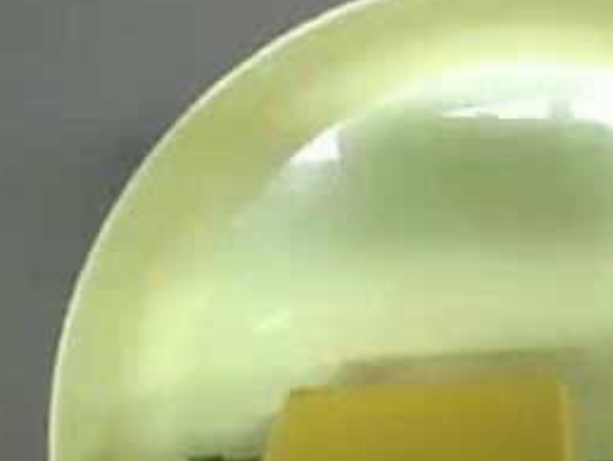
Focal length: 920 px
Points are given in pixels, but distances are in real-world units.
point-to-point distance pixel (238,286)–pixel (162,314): 0.016 metres.
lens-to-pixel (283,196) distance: 0.187 metres.
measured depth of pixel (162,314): 0.191 metres.
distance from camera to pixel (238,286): 0.191 metres.
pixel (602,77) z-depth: 0.172 metres.
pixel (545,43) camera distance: 0.173 metres.
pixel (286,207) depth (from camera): 0.188 metres.
